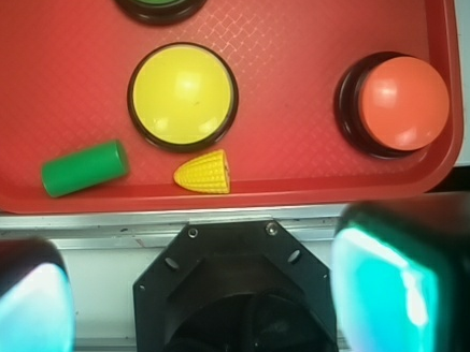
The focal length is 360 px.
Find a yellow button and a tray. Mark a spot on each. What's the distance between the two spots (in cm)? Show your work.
Yellow button: at (183, 96), depth ≈ 26.4 cm
Tray: at (8, 30), depth ≈ 29.4 cm
Gap in the image plane ≈ 16.3 cm
Depth gap = 29.4 - 26.4 = 3.0 cm
Distance = sqrt(gap in the image plane^2 + depth gap^2) = sqrt(16.3^2 + 3.0^2) = 16.6 cm
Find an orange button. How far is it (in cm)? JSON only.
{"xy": [403, 102], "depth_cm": 26.5}
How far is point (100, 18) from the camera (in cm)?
29.7
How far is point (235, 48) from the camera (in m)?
0.300
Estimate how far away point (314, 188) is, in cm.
29.1
